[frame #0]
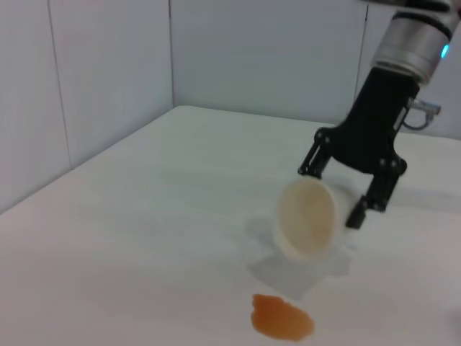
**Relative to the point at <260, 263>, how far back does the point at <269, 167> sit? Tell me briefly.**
Looks like 223 mm.

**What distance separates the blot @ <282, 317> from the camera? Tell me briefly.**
392 mm.

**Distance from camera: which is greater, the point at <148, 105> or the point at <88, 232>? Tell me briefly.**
The point at <148, 105>, I'd say.

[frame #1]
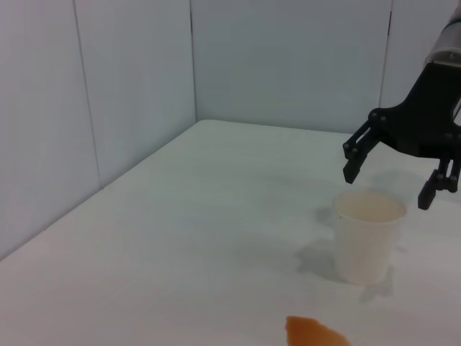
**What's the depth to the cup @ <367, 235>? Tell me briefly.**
Estimated at 422 mm.

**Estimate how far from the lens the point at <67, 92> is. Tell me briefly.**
558 mm.

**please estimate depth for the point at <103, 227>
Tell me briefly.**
Its depth is about 554 mm.

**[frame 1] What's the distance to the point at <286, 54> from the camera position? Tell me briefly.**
About 837 mm from the camera.

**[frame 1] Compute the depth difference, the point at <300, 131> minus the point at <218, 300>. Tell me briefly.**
It's 467 mm farther away.

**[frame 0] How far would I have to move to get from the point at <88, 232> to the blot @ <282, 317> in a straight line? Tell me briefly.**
Around 240 mm.

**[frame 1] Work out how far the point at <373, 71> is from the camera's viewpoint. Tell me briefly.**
The point at <373, 71> sits about 806 mm away.

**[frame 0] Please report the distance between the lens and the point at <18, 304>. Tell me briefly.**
About 391 mm from the camera.

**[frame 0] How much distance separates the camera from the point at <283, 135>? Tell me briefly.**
Looks like 826 mm.

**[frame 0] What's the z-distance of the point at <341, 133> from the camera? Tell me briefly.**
I'd say 417 mm.

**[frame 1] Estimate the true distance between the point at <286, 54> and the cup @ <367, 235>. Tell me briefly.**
Roughly 505 mm in a straight line.

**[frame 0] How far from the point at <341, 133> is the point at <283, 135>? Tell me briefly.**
approx 411 mm

